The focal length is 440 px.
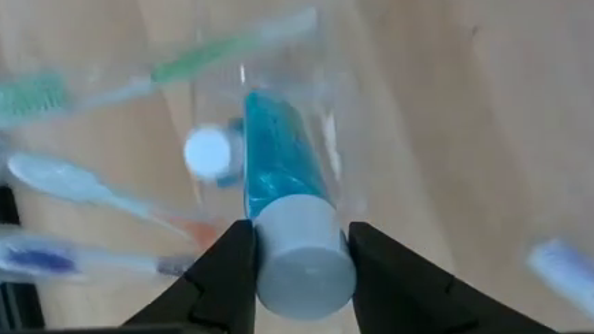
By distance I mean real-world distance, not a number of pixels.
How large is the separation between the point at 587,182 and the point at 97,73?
31.3 centimetres

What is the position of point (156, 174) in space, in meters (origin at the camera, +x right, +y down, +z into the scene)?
(-0.098, 0.005, 0.301)

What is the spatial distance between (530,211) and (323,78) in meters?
0.133

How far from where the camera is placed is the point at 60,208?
0.323 m

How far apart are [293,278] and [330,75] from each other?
0.193 m

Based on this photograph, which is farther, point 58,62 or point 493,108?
point 58,62

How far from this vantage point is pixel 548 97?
237 millimetres

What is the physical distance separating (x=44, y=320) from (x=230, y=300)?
0.333 metres

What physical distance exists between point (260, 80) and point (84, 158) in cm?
14.8

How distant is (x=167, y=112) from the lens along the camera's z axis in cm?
29.9

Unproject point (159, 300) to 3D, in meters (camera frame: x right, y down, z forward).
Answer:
(-0.021, 0.020, 0.067)

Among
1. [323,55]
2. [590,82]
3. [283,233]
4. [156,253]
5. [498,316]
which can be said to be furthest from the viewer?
[156,253]

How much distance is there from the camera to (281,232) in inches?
3.74

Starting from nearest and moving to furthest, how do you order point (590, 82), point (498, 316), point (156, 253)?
point (498, 316) → point (590, 82) → point (156, 253)

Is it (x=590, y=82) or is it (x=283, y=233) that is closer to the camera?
(x=283, y=233)

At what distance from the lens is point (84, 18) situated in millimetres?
318

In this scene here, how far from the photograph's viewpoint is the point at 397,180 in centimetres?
25.7

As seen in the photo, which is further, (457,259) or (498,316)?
(457,259)

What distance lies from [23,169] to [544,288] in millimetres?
250

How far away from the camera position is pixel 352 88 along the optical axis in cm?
26.4

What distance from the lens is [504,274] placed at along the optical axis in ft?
0.796

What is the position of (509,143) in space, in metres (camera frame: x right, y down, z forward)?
(0.111, -0.013, 0.242)

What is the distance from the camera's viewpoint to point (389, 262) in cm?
8.4
